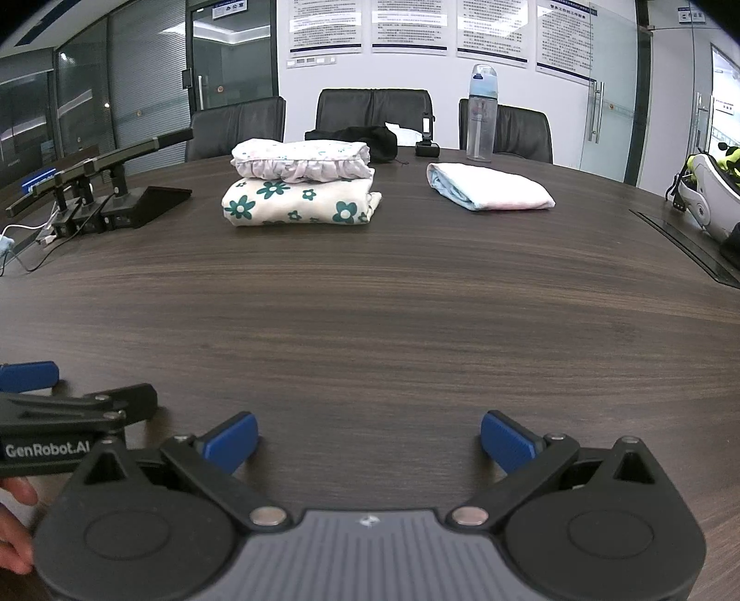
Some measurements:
Query: how much further back is point (590, 157) compared to point (474, 191)
Roughly is fine.
Result: The depth of point (590, 157) minus the depth of point (474, 191) comes out to 192cm.
